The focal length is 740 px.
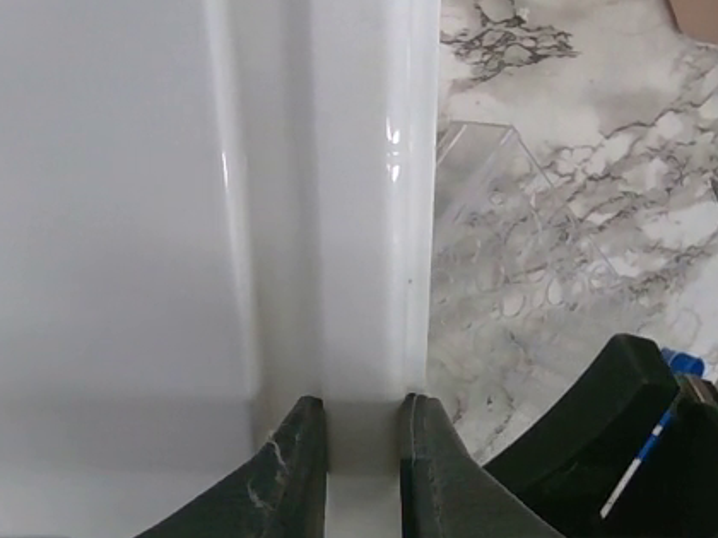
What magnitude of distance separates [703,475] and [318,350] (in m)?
0.093

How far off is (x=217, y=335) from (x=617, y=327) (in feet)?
0.999

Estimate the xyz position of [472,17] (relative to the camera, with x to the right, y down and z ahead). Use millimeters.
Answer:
(47, -103, 308)

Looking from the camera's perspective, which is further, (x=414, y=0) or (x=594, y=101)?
(x=594, y=101)

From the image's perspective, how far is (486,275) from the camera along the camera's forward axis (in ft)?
1.121

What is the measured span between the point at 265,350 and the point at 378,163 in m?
0.045

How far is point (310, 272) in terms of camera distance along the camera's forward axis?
145mm

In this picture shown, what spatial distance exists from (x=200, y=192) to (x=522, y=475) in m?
0.100

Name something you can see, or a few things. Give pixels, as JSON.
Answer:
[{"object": "white lid", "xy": [69, 159]}]

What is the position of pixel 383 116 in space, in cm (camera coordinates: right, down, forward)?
(0.5, -2.7, 13.3)

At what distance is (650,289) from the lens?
1.349ft

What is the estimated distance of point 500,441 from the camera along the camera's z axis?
0.373 m

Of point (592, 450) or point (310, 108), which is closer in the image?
point (310, 108)

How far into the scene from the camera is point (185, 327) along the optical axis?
5.98 inches

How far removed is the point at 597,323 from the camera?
0.391 metres

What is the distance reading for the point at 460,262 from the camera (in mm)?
332

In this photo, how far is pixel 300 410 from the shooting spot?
5.10 inches
